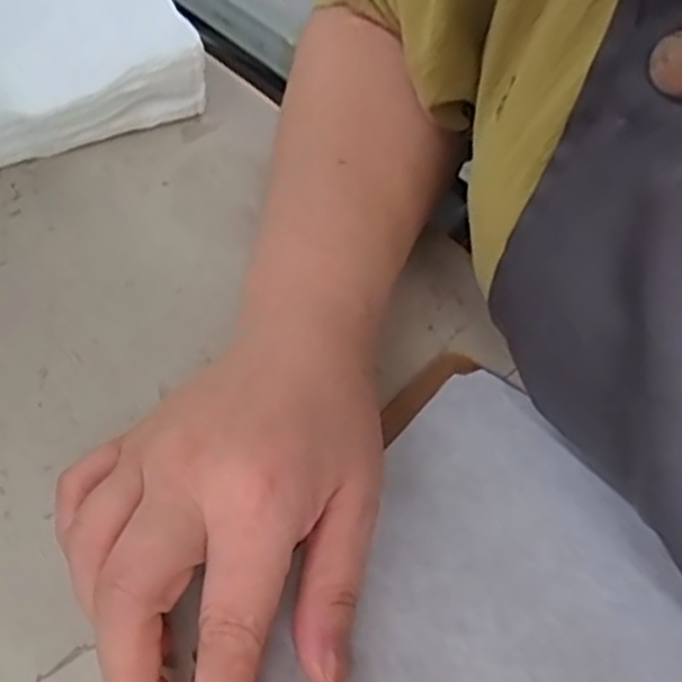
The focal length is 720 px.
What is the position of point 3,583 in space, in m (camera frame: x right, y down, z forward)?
(-0.114, 0.081, 0.217)

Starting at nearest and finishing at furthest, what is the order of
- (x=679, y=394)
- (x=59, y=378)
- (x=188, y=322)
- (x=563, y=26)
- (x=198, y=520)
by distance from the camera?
(x=198, y=520) < (x=679, y=394) < (x=563, y=26) < (x=59, y=378) < (x=188, y=322)

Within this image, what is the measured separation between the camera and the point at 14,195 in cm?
35.0

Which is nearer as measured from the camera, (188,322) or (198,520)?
(198,520)

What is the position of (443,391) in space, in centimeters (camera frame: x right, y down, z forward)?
(3.9, 2.2, 30.3)

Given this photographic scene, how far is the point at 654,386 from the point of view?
0.221m

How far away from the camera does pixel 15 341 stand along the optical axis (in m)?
0.290

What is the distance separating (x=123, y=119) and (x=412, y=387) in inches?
8.31

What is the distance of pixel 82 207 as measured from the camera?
0.352m

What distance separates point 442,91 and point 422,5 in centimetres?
3.0

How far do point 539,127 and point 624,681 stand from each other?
17.7 centimetres

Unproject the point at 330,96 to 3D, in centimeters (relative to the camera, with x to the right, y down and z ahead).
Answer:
(-0.9, -10.4, 34.7)

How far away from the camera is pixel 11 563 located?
0.223 meters

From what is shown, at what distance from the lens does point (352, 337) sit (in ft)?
0.828

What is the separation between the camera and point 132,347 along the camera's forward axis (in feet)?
0.981

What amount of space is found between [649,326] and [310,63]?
0.724ft

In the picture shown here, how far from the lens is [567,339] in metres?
0.245

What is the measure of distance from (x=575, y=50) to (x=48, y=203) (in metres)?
0.235

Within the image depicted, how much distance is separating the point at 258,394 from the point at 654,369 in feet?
0.365

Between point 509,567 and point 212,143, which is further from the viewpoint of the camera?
point 212,143

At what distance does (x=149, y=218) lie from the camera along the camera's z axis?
0.353 metres

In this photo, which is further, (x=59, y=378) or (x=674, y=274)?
(x=59, y=378)

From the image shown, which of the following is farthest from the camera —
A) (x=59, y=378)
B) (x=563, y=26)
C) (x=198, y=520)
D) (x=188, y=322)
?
(x=188, y=322)
